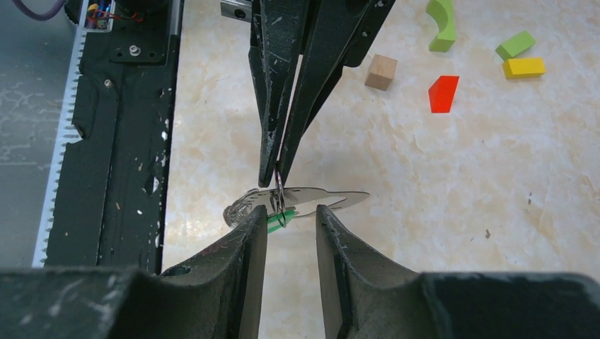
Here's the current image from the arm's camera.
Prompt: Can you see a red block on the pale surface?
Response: Yes, there is one.

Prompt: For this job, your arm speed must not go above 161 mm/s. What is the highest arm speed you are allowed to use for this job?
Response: My arm speed must not go above 161 mm/s.

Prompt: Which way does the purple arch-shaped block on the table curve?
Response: The arch-shaped block is green, not purple.

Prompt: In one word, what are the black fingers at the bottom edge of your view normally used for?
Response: Gripping

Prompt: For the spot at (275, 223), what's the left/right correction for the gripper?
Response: Left 0.9 centimeters.

